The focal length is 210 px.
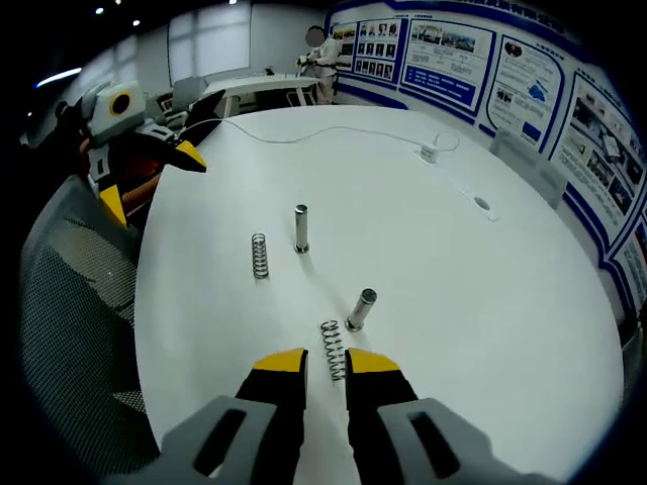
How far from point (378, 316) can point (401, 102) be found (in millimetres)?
3056

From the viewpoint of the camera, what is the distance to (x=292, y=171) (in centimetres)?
34.3

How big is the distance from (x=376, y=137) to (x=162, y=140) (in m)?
0.488

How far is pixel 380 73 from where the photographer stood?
7.391 feet

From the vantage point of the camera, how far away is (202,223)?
25.0 centimetres

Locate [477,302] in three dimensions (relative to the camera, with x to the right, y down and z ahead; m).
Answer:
(0.181, 0.064, 0.206)

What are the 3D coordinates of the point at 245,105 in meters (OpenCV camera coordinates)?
(-1.479, -2.589, 2.980)

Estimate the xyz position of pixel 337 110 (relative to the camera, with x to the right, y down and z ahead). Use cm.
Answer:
(3.5, -50.6, 65.7)

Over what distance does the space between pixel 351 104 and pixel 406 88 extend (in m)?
1.433

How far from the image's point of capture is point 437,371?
157mm

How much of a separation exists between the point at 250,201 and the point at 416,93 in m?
2.803

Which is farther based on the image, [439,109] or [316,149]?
[439,109]

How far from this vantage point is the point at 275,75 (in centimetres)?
207.7

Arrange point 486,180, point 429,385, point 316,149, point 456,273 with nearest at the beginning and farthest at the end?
1. point 429,385
2. point 456,273
3. point 316,149
4. point 486,180

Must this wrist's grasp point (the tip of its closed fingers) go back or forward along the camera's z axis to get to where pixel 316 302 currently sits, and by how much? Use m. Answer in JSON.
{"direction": "forward", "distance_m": 0.072}

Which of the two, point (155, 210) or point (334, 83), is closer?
point (155, 210)

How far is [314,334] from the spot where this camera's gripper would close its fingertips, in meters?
0.055

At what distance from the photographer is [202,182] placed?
31.3 centimetres

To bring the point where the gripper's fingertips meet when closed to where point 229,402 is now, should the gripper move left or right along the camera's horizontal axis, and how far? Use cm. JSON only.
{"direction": "left", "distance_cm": 3.5}

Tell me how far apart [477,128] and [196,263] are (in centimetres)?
244.9

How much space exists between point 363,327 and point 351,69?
13.517 ft

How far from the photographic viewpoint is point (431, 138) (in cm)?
57.6

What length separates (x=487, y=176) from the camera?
0.466 m

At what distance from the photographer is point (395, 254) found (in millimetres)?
243

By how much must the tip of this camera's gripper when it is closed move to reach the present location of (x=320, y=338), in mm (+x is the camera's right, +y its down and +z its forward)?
(-10, 16, 49)

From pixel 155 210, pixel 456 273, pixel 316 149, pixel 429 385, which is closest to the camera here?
pixel 429 385

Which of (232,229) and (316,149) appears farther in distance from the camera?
(316,149)
